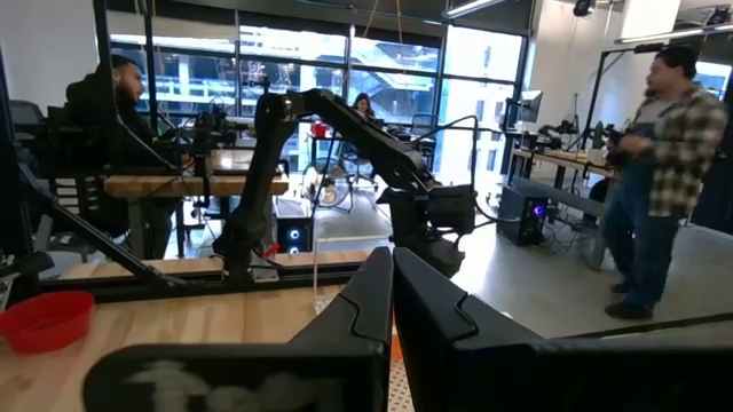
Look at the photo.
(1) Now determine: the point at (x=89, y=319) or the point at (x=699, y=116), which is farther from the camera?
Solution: the point at (x=699, y=116)
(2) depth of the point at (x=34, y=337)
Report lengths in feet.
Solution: approx. 1.8 ft
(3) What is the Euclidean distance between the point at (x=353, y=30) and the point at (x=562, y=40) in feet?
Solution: approx. 9.0 ft
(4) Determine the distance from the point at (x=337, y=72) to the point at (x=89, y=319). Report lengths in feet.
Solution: approx. 14.7 ft
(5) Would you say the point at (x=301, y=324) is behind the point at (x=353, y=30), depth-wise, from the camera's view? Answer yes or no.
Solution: no
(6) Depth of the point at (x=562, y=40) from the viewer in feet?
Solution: approx. 15.9 ft
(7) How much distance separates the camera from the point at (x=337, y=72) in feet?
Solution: approx. 15.3 ft
